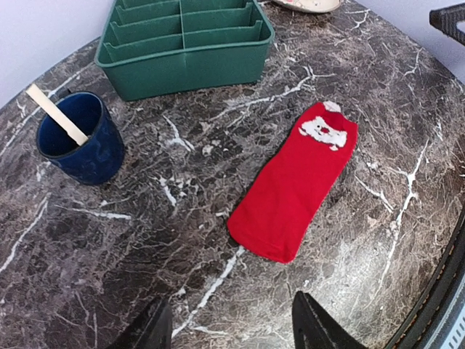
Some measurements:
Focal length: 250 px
Which side of the dark blue cup is its far side from the gripper, left or right, as the camera sees it?
left

A lid slides in horizontally and hides the dark blue cup only after hiding the red sock at (269, 223). From which side of the image does it enter: right or left?
right

Viewed upside down, would the dark blue cup look lower in the photo than the red sock at (269, 223)?
yes

